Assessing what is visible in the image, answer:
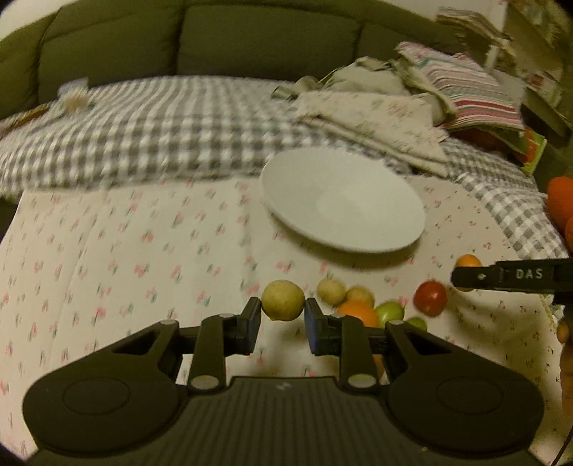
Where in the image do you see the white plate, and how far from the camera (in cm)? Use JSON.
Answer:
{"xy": [342, 200], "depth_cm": 35.8}

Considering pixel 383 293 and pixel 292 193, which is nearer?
pixel 383 293

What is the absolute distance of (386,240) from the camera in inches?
11.03

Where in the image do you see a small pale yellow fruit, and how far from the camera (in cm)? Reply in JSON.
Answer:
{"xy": [283, 301], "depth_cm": 14.5}

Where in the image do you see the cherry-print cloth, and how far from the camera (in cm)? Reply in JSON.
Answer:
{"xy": [125, 251], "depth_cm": 25.8}

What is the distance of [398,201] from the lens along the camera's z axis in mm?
338

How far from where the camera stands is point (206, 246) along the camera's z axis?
0.902 ft

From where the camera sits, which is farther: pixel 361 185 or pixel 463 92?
pixel 463 92

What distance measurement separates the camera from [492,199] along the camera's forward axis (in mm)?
359

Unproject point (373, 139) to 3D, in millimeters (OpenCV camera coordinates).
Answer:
(156, -174, 418)

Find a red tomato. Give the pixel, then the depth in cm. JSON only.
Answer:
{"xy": [430, 303], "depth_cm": 23.3}

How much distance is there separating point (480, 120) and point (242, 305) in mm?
658

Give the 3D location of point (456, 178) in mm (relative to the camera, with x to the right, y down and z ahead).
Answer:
(345, -124, 439)

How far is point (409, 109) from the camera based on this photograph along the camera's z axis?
1.613ft

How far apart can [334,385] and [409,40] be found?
1.10m

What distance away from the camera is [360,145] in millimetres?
419

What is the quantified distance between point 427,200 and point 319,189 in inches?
7.20

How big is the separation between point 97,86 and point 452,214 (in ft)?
3.31

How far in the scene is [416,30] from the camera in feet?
2.22

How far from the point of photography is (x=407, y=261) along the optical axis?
295 mm

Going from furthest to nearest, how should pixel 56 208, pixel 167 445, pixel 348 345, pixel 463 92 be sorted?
pixel 463 92 > pixel 56 208 > pixel 348 345 > pixel 167 445
